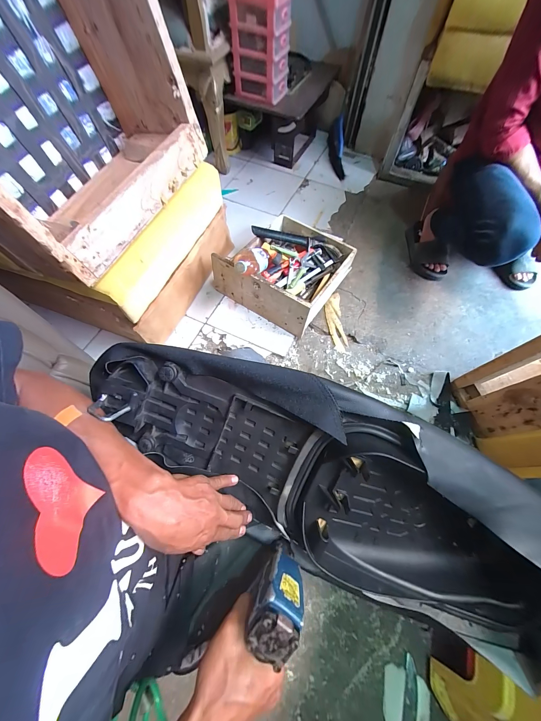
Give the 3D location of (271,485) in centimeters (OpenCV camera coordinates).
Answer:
(0.1, 19.2, 39.4)

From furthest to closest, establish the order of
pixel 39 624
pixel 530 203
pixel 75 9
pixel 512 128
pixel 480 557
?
pixel 512 128, pixel 530 203, pixel 75 9, pixel 480 557, pixel 39 624

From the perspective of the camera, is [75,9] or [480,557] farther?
[75,9]

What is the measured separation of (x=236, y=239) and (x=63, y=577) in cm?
115.1

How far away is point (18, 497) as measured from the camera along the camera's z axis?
7.36 inches

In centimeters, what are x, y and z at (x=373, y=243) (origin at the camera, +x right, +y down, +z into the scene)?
(42.2, -47.8, 104.9)

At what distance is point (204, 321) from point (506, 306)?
1.104 meters

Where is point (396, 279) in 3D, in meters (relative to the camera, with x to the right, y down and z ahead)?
(0.481, -0.310, 0.985)

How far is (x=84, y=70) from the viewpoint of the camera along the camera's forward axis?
565mm

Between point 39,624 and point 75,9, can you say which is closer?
point 39,624

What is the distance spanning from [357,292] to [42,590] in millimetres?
989

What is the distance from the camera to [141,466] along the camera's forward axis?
300mm

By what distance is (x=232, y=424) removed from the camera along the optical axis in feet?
1.281

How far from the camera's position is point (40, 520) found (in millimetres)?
197

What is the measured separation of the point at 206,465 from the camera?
0.401 metres

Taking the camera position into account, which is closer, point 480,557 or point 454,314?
point 480,557

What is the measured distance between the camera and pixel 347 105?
4.229 ft

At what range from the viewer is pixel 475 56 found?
2.605 ft

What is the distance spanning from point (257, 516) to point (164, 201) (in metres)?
0.694

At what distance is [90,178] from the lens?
663 millimetres

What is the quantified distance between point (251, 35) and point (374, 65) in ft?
2.110

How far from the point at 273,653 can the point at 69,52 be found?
3.490ft

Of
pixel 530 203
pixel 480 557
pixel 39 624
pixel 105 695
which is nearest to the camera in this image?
pixel 39 624
